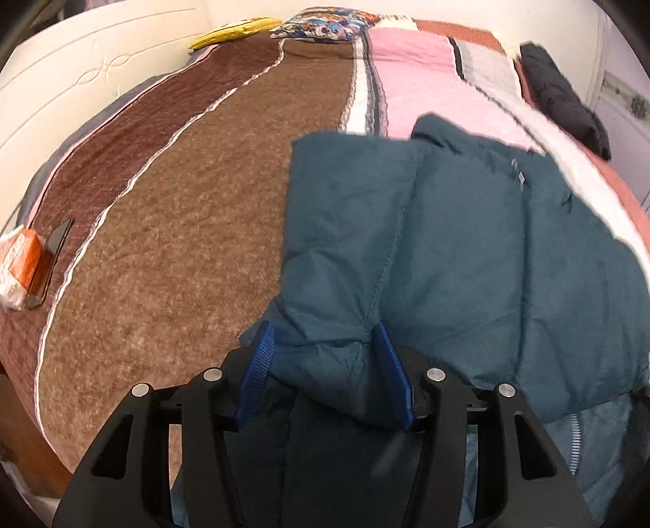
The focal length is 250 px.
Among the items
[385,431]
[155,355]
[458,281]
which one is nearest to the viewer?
[385,431]

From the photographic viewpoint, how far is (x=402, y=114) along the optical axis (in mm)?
339

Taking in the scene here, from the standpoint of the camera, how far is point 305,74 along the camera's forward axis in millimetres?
522

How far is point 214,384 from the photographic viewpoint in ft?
0.226

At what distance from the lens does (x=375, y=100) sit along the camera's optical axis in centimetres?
37.5

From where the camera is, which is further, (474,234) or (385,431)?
(474,234)

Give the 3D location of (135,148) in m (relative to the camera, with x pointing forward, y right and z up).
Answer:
(0.337, -0.354, 0.225)

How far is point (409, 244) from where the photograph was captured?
0.454ft

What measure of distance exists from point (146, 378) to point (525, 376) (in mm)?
253

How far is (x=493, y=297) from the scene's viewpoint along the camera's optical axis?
0.409 ft

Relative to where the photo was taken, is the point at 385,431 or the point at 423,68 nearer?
the point at 385,431

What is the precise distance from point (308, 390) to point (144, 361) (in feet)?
0.444

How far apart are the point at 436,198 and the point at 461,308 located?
0.076 metres

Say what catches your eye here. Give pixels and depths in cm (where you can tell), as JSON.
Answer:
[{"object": "orange pack", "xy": [20, 260]}, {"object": "dark phone", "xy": [51, 260]}, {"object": "bed", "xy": [170, 210], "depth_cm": 23.1}, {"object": "teal jacket", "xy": [447, 226], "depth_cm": 14.4}, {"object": "black garment", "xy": [565, 93]}]

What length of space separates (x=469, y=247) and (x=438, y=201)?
0.126 ft

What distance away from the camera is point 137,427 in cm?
4.5

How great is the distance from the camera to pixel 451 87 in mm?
502

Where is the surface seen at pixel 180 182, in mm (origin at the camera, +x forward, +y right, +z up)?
(259, -174, 103)
